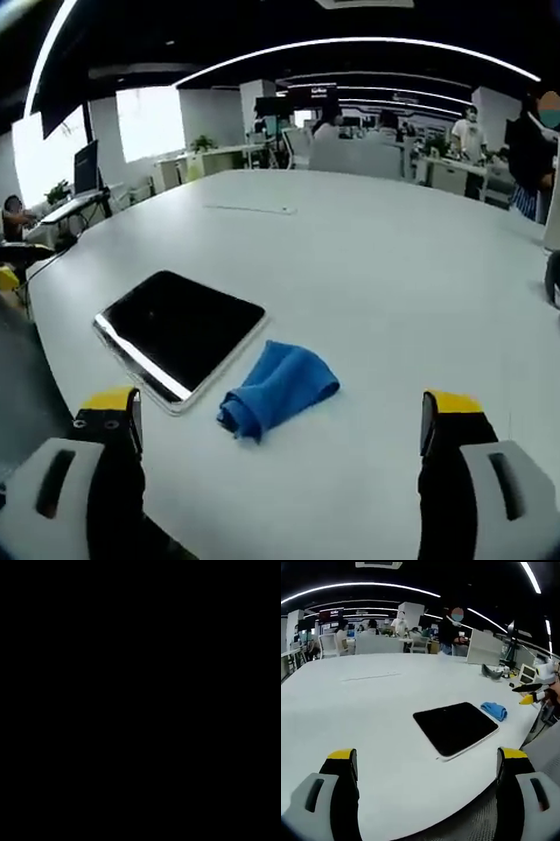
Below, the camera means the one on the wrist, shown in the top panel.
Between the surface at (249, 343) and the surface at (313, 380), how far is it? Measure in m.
0.088
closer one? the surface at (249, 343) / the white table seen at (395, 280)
surface at (249, 343)
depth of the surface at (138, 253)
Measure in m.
0.469
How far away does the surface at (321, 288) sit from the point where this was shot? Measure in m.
0.339
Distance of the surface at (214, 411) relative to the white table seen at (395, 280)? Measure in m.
0.308
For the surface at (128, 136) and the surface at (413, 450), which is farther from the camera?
surface at (128, 136)
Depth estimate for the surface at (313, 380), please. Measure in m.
0.204
